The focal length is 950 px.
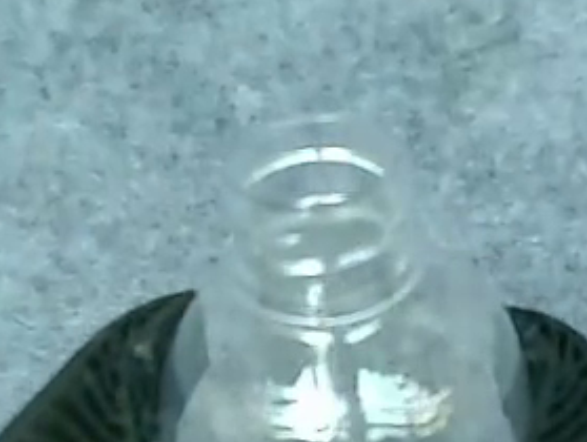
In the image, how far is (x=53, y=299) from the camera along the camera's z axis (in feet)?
0.501

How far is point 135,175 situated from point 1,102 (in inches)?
0.84

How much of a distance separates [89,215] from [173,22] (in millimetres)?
33

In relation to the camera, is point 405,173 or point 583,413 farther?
point 405,173

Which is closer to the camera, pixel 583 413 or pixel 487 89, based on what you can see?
pixel 583 413

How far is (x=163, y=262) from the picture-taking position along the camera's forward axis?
0.148 meters

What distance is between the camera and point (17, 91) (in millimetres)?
138

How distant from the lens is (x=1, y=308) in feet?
0.506

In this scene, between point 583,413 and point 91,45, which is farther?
point 91,45

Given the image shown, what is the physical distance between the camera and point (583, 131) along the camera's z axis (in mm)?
133

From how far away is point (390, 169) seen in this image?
13.4cm

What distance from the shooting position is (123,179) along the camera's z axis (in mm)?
142

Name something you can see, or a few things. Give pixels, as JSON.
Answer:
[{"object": "probably slick bottle", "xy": [320, 255]}]

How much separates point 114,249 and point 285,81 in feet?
0.125

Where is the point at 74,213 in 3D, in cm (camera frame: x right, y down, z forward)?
(-3.3, -0.1, 14.6)

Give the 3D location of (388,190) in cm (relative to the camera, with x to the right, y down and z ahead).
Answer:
(1.3, -0.4, 13.2)

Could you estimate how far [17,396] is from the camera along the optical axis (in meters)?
0.162
